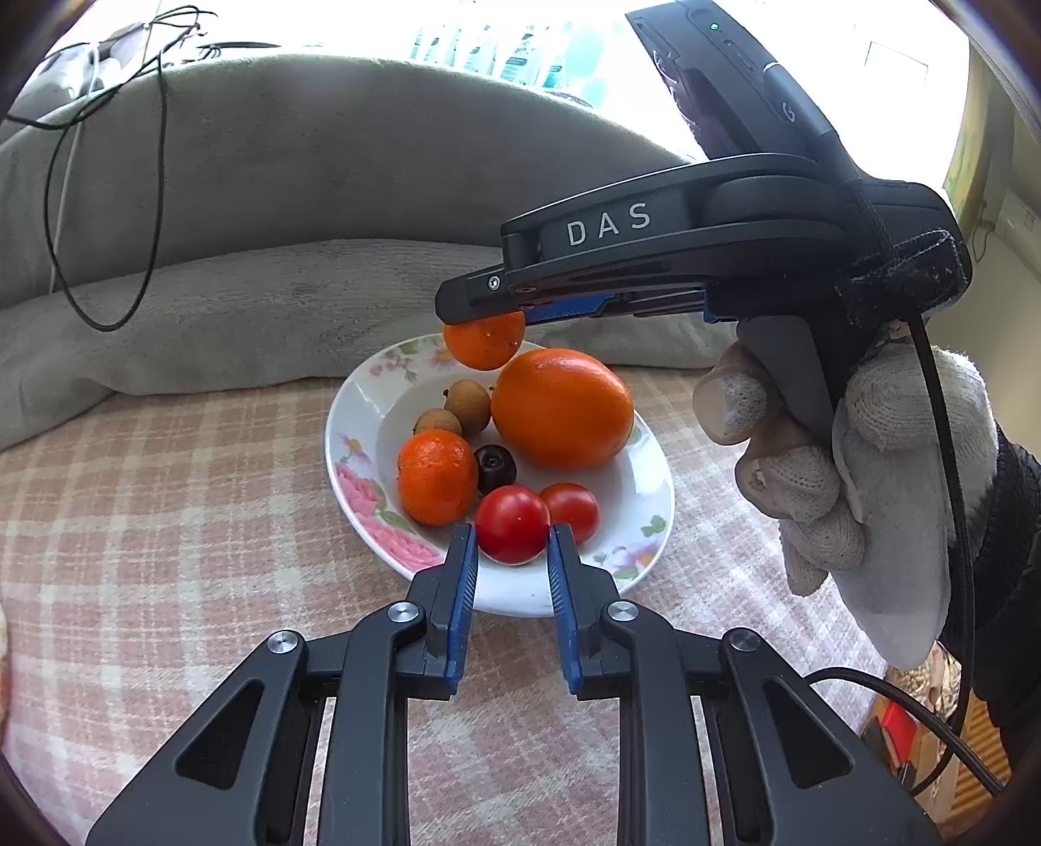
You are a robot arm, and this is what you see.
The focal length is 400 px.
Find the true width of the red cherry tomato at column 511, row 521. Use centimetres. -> 2
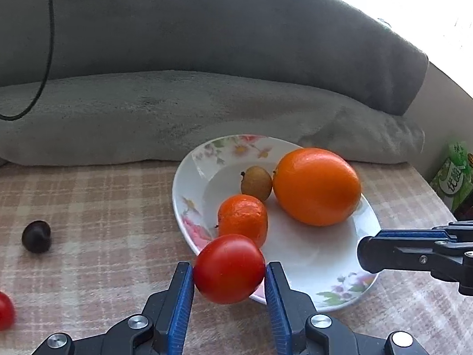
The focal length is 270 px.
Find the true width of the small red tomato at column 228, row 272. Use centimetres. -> 3
